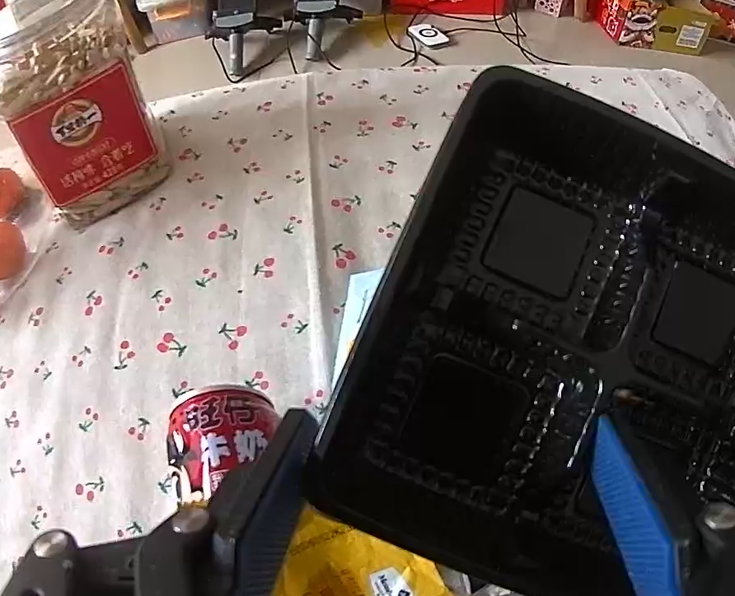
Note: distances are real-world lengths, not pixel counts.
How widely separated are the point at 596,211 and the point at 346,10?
1.053 metres

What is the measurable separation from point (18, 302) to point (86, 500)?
14.7 cm

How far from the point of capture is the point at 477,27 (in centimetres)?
104.2

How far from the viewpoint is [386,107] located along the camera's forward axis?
0.361 metres

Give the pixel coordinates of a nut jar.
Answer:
[78, 103]

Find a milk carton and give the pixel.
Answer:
(358, 300)

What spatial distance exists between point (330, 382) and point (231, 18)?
37.65 inches

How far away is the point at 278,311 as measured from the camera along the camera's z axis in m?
0.265

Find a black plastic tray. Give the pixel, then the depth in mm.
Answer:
[581,317], 116 mm

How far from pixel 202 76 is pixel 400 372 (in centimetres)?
105.3

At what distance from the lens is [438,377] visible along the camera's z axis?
0.122m

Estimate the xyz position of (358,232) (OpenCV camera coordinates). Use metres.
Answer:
(-0.005, -0.038, 0.297)

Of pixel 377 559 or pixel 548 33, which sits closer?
pixel 377 559

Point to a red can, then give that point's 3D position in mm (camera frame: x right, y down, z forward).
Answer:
(218,440), at (-57, 53, 179)

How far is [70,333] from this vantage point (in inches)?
10.42

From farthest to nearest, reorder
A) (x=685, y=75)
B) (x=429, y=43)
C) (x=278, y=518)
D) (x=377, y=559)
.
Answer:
1. (x=429, y=43)
2. (x=685, y=75)
3. (x=377, y=559)
4. (x=278, y=518)

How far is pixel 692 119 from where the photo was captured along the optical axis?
0.354 metres

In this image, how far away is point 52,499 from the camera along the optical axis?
21.2 cm

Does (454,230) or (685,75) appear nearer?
(454,230)

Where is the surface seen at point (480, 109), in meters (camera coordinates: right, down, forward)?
(0.025, -0.043, 0.107)

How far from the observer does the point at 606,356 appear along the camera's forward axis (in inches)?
4.46
